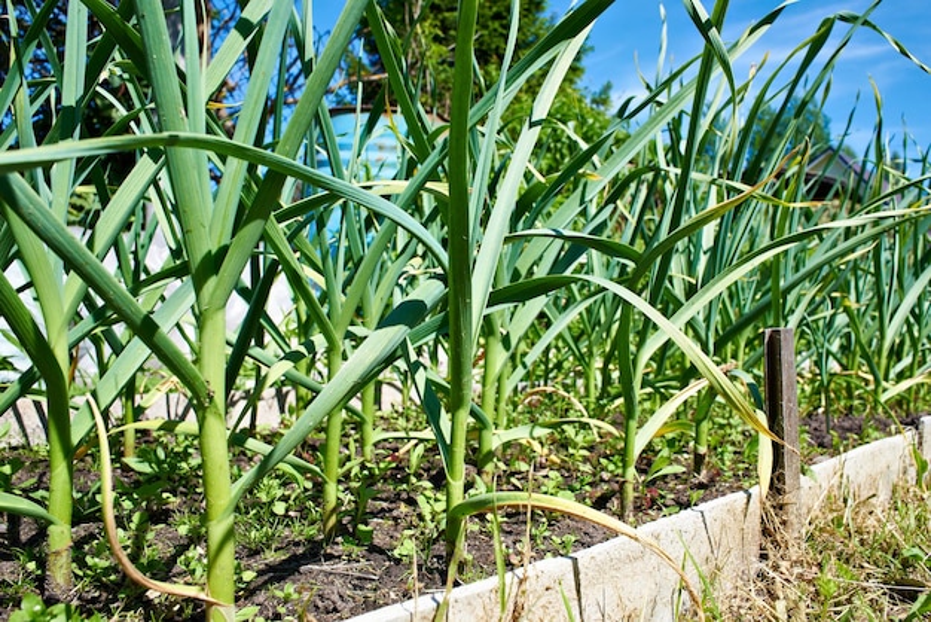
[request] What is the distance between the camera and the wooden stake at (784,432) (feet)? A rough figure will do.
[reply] 5
